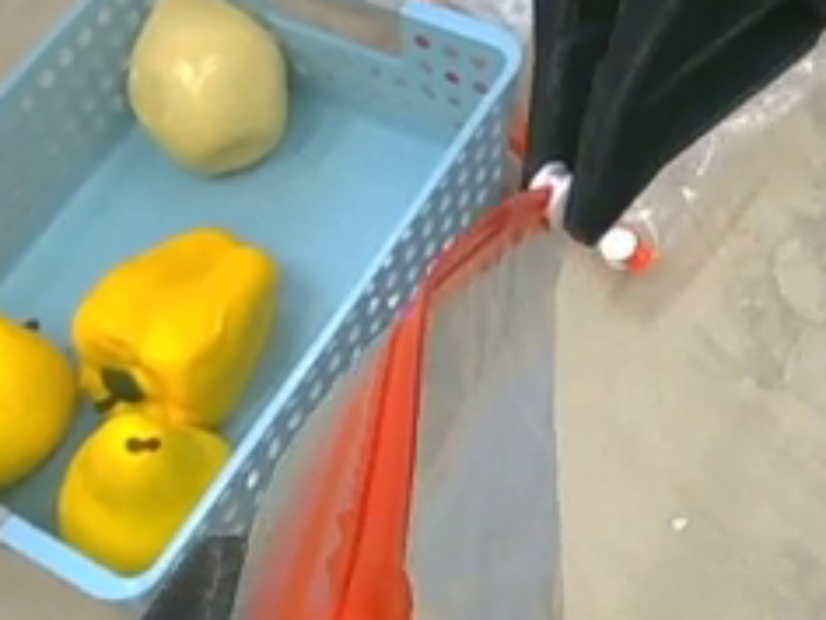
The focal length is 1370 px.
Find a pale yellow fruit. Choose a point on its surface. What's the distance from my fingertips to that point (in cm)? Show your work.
Where the fingertips would meet: pixel (246, 560), depth ~ 14.8 cm
Pale yellow fruit: pixel (208, 82), depth ~ 62.8 cm
Ahead = object depth - fingertip depth = 62.8 - 14.8 = 48.0 cm
Right of the fingertips ~ -4.4 cm
Down from the fingertips ~ -13.9 cm
Total distance = sqrt(ahead**2 + right**2 + down**2) = sqrt(48.0**2 + (-4.4)**2 + (-13.9)**2) = 50.2 cm
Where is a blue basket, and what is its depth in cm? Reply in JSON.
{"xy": [50, 187], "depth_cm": 66.4}
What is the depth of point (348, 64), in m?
0.656
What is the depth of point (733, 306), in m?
0.595
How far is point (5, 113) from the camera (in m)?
0.621
